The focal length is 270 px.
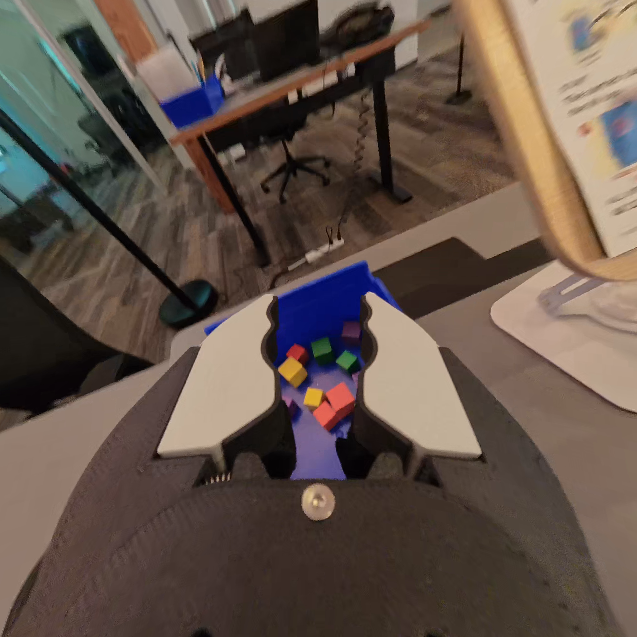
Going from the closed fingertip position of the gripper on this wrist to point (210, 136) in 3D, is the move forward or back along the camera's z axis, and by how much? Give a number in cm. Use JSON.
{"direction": "forward", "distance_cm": 105.0}

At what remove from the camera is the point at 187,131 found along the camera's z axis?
1.112 metres

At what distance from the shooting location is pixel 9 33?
316.4 centimetres

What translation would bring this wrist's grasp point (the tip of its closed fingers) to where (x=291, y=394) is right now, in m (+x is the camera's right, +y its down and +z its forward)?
(-0.037, 0.110, 0.208)

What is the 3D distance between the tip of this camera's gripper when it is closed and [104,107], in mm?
4021

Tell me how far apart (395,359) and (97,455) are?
0.081 m

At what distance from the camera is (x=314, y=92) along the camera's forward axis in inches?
49.31

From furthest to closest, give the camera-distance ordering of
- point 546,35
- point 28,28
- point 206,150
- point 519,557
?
point 28,28 > point 206,150 > point 546,35 > point 519,557

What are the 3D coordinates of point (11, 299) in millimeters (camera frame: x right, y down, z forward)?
(-739, -47, 643)

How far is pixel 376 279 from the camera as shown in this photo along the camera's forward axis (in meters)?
0.291

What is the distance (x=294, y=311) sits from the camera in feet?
1.102

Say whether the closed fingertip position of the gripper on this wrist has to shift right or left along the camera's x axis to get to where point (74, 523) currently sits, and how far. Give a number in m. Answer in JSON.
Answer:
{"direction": "left", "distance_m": 0.046}

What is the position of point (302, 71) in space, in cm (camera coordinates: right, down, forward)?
(-7.3, -109.8, 118.8)

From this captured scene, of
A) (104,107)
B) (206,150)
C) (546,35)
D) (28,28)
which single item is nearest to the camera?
(546,35)

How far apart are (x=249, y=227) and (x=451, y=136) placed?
1.799m

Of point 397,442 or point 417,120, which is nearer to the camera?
point 397,442

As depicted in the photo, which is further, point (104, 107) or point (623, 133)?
point (104, 107)

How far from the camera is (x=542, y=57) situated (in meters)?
0.145

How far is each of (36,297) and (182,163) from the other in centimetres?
396.7

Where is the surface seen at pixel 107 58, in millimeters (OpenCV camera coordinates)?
(-2720, -3354, 3453)

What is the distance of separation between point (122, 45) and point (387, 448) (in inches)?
101.76

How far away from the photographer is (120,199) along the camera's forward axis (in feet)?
12.596

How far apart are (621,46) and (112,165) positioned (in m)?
6.300

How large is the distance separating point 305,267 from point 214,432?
5.391ft

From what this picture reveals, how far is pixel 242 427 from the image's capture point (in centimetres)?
6.6

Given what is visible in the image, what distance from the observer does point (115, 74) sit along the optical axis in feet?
11.710
